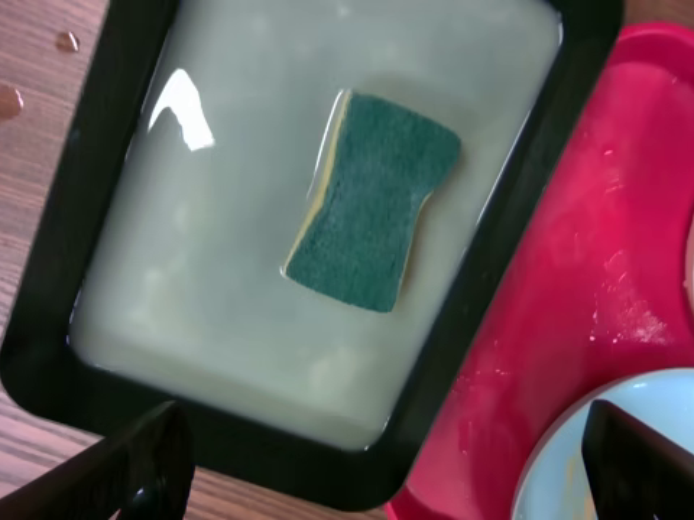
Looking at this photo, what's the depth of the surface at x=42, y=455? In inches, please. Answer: The camera is 10.3 in from the surface at x=42, y=455.
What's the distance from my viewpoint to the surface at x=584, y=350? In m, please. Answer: 0.254 m, roughly.
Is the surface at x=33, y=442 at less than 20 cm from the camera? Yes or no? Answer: no
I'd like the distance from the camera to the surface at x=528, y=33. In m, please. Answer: About 0.220 m.
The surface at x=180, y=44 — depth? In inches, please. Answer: About 8.7 in from the camera.
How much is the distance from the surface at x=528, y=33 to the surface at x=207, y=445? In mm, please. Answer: ~254 mm
